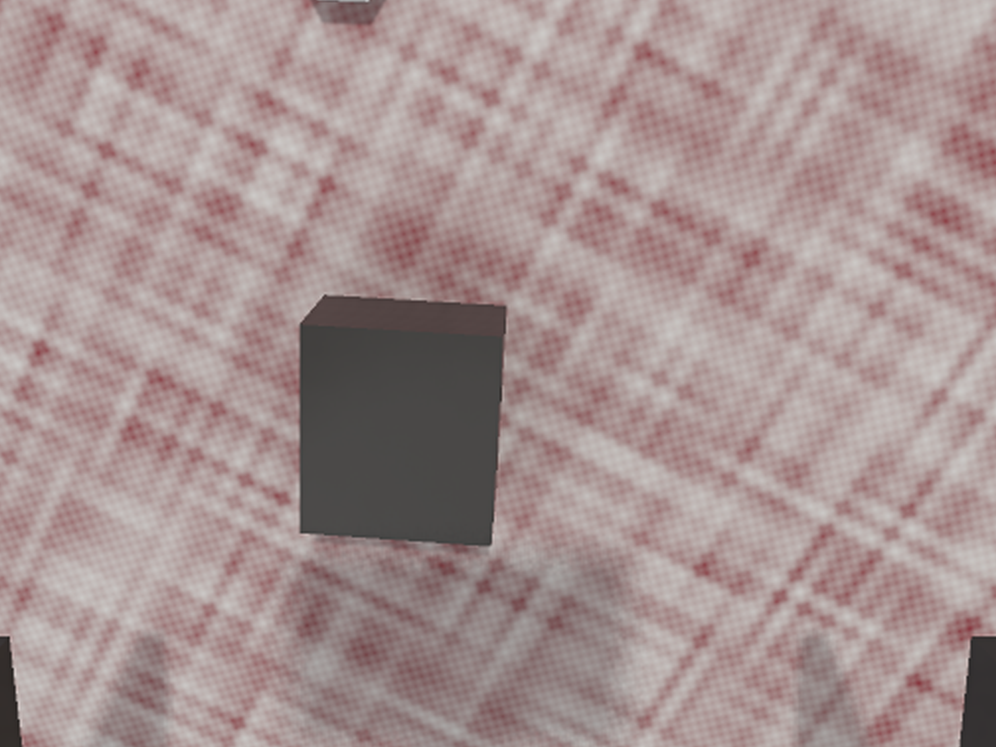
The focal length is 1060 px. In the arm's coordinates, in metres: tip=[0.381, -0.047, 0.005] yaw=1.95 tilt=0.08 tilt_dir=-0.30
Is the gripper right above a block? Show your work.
Block: at (400, 419)
Where the gripper would land: (504, 464)
Offset right in the image: about -0.015 m
Offset up in the image: about 0.014 m
Image right, in the arm's axes = (cos(yaw), sin(yaw)) = (cos(1.95), sin(1.95)) = (-0.370, 0.929)
Image up, in the arm's axes = (-sin(yaw), cos(yaw)) = (-0.929, -0.370)
Move = offset right * image right + offset up * image up = -0.015 * (-0.370, 0.929) + 0.014 * (-0.929, -0.370) = (-0.007, -0.019) m
Target = tip + move = (0.381, -0.047) + (-0.007, -0.019) = (0.374, -0.066) m
Distance to move = sqrt((-0.007)^2 + (-0.019)^2) = 0.02025 m
Lined up (within 0.02 m)? 0.02025 >= 0.02, so no
